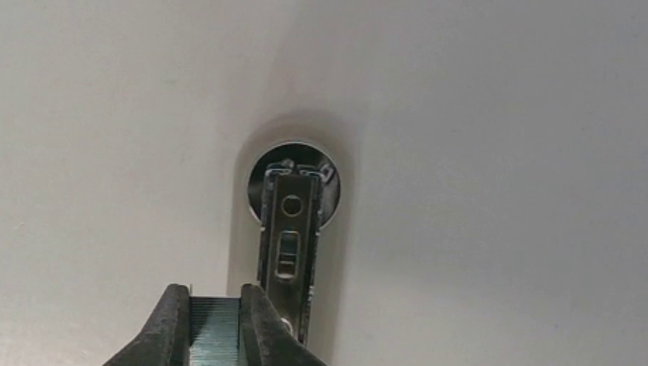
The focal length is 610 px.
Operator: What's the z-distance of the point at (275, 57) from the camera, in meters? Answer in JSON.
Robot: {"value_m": 0.191}
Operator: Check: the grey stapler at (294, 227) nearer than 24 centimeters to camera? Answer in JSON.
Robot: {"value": true}
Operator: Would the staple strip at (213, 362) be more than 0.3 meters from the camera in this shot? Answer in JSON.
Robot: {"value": false}
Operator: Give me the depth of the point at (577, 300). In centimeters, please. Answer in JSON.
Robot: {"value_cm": 20.2}
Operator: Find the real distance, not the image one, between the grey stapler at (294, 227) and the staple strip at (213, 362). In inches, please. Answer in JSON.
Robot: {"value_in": 1.7}
